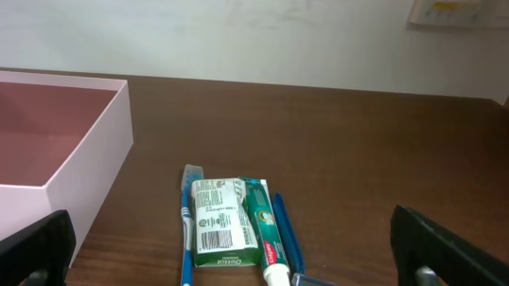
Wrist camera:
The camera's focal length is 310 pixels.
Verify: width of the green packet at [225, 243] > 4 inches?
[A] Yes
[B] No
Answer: [B]
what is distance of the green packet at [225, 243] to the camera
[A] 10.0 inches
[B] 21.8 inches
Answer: [A]
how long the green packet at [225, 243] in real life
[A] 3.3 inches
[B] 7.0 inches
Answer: [A]
